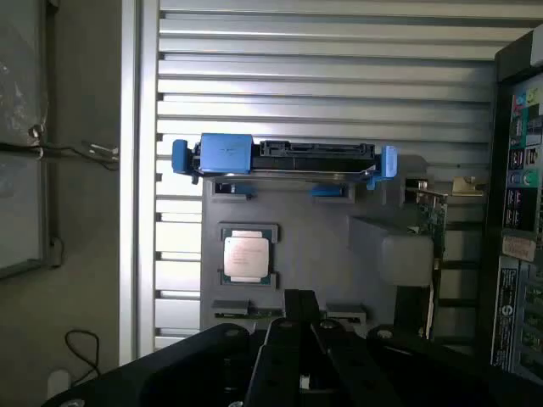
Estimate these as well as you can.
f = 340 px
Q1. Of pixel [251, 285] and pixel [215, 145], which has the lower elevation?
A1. Pixel [251, 285]

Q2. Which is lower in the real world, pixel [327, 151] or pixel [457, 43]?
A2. Pixel [457, 43]

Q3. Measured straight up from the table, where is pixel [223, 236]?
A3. About 21 millimetres

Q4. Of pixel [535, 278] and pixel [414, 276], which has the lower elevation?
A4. Pixel [535, 278]

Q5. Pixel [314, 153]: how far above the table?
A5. About 160 millimetres

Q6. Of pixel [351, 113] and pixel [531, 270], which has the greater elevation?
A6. Pixel [531, 270]

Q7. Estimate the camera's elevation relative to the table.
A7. About 338 millimetres

